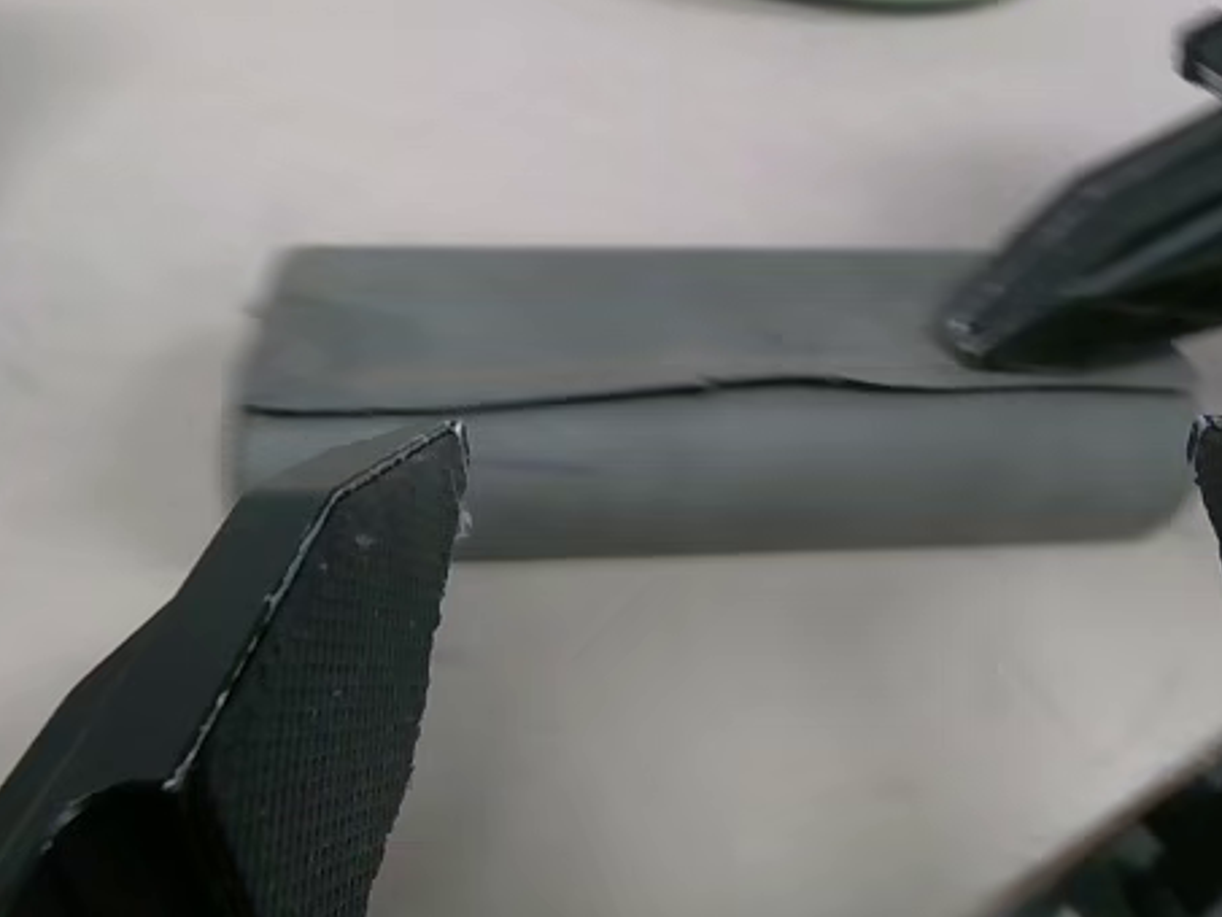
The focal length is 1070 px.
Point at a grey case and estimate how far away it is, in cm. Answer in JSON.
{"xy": [659, 400], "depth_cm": 15.9}
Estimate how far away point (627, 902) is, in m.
0.13
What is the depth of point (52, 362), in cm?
19.0
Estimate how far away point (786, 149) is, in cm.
28.0
